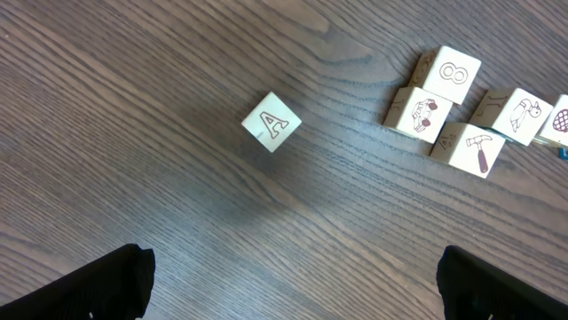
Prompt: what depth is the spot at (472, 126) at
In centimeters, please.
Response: It's roughly 19.6 cm from the lens.

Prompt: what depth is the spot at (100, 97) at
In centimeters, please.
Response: It's roughly 21.9 cm from the lens.

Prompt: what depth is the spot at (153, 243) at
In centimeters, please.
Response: It's roughly 24.2 cm from the lens.

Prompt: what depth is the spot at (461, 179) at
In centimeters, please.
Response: It's roughly 23.3 cm from the lens.

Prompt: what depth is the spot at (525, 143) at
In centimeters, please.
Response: It's roughly 19.7 cm from the lens.

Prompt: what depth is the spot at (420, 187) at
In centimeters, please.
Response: It's roughly 23.4 cm from the lens.

